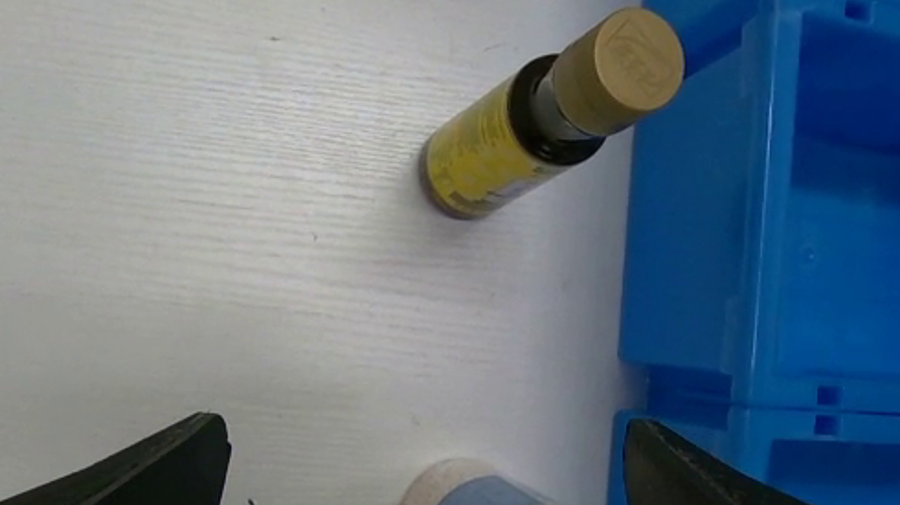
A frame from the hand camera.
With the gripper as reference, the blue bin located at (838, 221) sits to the right.
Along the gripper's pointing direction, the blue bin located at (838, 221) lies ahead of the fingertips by 23 cm.
